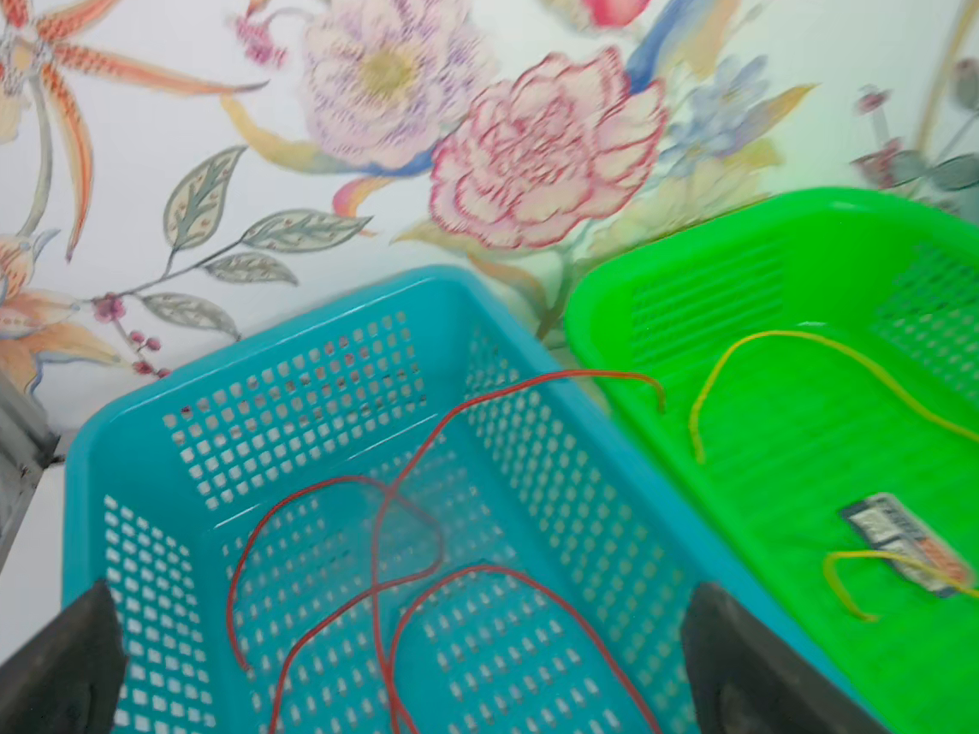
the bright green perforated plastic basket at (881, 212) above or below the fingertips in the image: above
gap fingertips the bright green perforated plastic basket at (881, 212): 44.0 centimeters
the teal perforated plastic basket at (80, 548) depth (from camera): 27.8 centimeters
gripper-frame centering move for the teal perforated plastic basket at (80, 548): left: 15.7 centimeters / down: 14.1 centimeters
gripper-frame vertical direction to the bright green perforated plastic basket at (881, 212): down
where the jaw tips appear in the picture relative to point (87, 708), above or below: above
